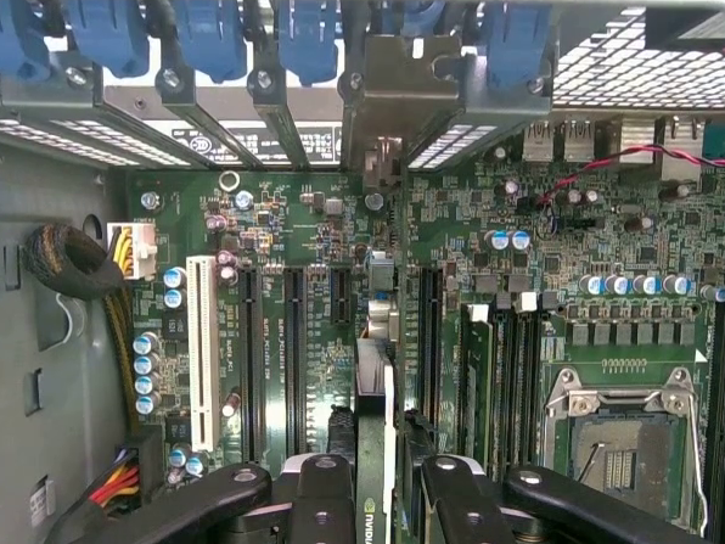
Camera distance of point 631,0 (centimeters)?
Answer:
approx. 6.9 centimeters
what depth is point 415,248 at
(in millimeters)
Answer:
approx. 220 millimeters
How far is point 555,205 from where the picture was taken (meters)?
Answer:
approx. 0.220 meters
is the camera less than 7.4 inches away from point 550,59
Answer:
yep
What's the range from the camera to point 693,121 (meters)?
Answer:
approx. 0.192 meters
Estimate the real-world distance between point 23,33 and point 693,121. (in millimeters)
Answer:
approx. 222 millimeters
